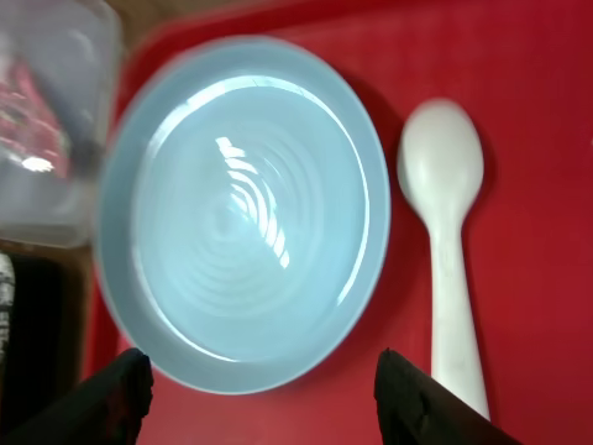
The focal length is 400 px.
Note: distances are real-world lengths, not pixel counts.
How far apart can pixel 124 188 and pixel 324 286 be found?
14.9 centimetres

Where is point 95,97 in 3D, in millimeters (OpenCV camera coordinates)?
(-148, -93, 283)

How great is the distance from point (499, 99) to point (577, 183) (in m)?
0.045

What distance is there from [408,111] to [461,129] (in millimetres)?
27

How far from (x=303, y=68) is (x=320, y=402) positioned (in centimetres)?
16.6

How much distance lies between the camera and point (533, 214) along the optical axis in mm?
168

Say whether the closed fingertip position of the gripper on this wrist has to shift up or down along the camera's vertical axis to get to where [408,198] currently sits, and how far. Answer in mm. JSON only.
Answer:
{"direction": "up", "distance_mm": 45}

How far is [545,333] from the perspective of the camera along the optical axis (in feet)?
0.534

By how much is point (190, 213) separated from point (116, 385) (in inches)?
6.82

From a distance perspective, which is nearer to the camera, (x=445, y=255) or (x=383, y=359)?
(x=383, y=359)

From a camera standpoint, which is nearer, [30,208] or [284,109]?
[284,109]

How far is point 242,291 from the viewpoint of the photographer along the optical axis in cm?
21.9

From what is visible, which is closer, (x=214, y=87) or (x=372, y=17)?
(x=372, y=17)

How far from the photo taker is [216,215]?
0.231 meters

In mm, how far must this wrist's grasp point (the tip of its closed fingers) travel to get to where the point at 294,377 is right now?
97

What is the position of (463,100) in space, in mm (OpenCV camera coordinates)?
(73, -53, 181)

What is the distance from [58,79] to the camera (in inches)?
12.08

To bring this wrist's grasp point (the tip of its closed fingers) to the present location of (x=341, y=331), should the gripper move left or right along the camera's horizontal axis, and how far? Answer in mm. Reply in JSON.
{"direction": "right", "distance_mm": 28}

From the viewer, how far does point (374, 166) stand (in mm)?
185

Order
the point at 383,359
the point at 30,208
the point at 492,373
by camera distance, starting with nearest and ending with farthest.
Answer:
the point at 383,359 → the point at 492,373 → the point at 30,208

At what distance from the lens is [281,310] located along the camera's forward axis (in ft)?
0.682

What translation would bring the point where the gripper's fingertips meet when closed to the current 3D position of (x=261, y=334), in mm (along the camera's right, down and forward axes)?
(-10, 25, 117)

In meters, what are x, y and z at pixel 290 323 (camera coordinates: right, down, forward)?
(-0.003, 0.051, 0.205)

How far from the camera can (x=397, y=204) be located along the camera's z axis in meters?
0.190

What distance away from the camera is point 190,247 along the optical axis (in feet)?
0.778

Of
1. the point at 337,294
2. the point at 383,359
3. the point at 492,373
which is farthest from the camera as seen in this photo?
the point at 337,294

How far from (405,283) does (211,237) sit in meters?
0.110
